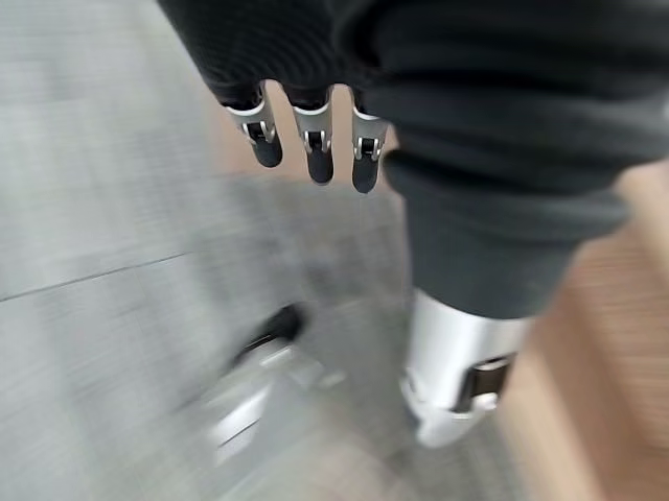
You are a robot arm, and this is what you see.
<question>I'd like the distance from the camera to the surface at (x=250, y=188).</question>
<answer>65.2cm</answer>
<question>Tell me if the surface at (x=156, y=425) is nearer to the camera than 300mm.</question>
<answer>no</answer>
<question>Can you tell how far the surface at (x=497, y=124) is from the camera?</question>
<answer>7.6cm</answer>
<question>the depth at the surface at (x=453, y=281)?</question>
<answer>14.0cm</answer>
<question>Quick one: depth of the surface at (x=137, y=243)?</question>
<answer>56.7cm</answer>
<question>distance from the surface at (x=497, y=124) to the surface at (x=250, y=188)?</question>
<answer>62.9cm</answer>
